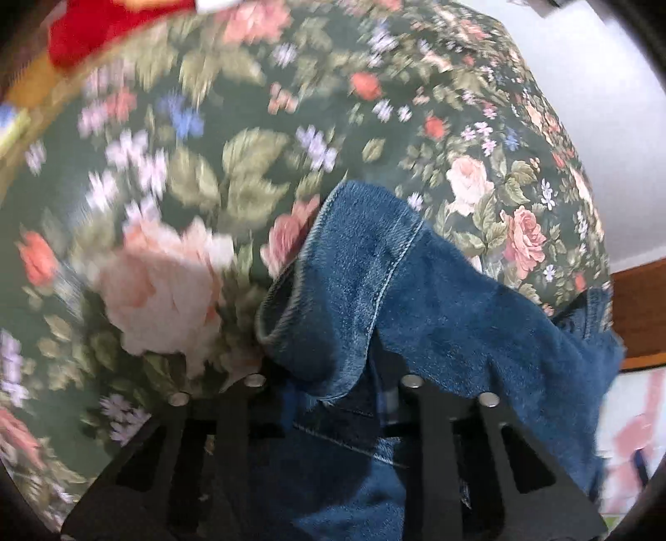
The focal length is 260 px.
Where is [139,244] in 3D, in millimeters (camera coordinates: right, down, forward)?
(-71, -9, 73)

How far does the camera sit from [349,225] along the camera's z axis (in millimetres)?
110

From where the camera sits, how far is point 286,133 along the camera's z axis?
11.9 centimetres

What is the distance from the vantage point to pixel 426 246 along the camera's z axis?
12.7cm

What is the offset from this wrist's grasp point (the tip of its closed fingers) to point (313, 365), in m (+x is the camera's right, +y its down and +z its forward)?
(-0.007, 0.000, -0.045)

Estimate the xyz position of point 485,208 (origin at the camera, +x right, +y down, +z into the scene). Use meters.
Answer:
(0.119, -0.047, 0.172)

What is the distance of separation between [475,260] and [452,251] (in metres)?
0.05

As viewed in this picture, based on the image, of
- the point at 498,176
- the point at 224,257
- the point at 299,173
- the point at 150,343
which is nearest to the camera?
the point at 150,343

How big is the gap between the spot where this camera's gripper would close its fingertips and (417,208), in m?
0.10

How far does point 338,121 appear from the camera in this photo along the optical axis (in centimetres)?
13.6

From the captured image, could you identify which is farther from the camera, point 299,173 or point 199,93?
point 299,173

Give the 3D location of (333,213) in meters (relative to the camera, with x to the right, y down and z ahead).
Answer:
(0.000, -0.024, 0.110)

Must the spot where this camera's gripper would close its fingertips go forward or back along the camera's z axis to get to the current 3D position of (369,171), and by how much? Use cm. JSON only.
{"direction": "forward", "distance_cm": 2.0}

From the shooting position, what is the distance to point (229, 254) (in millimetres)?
100

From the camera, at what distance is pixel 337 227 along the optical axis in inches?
4.24

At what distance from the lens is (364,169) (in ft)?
0.49

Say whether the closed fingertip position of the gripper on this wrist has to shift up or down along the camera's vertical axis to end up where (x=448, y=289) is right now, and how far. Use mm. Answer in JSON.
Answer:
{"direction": "up", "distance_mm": 23}

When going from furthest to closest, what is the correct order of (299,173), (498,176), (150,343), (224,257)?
(498,176) > (299,173) > (224,257) > (150,343)

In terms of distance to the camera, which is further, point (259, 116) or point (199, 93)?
point (259, 116)

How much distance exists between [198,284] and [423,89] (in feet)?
0.67

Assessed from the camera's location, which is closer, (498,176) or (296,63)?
(296,63)

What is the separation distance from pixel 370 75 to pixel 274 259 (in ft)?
0.47

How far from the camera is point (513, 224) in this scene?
0.565 feet

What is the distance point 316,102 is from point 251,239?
0.09 meters

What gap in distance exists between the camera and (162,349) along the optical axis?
8.0cm

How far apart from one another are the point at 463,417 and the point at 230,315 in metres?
0.10

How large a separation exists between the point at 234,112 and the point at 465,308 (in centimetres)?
16.4
